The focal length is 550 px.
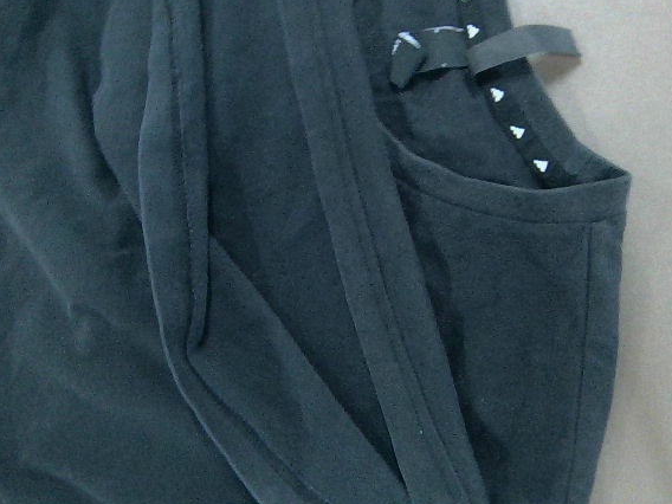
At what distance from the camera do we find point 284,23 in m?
0.286

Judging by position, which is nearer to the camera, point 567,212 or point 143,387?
point 567,212

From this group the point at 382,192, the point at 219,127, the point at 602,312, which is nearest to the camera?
the point at 602,312

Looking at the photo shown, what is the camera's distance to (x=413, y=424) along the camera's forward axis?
0.764ft

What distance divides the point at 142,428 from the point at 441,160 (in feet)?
0.645

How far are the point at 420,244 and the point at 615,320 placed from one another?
0.088 m

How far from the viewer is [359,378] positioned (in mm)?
250

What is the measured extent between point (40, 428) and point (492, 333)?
0.765 feet

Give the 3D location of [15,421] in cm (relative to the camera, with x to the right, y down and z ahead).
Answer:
(-17.0, 9.0, 29.2)

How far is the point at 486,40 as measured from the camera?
0.255m

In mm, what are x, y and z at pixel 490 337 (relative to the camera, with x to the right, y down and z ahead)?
(68, 38, 240)

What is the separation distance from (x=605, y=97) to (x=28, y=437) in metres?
0.330

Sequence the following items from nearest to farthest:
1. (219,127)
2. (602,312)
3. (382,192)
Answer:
(602,312)
(382,192)
(219,127)

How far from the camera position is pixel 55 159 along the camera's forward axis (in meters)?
0.311

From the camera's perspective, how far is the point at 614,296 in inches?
8.95

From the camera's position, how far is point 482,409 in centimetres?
23.8

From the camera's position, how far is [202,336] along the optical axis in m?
0.265

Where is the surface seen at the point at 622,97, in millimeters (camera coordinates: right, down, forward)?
(129, -69, 244)

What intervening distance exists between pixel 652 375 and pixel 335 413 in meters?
0.136

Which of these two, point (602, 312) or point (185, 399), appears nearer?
point (602, 312)

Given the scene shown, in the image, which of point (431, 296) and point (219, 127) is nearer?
point (431, 296)

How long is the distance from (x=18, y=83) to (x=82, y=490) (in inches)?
9.20

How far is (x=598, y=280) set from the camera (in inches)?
9.05
